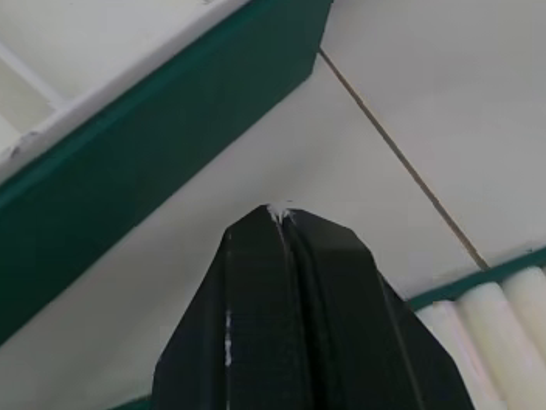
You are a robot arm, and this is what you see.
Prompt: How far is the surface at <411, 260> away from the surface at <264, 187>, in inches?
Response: roughly 1.9 inches

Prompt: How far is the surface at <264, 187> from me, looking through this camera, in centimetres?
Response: Around 18.9 centimetres.

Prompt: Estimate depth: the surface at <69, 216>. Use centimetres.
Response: I'd say 13.6 centimetres.

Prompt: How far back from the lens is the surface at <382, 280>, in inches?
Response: Roughly 2.9 inches from the viewpoint.

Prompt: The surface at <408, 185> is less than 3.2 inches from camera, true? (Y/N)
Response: N

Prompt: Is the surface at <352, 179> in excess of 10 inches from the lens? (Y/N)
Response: N

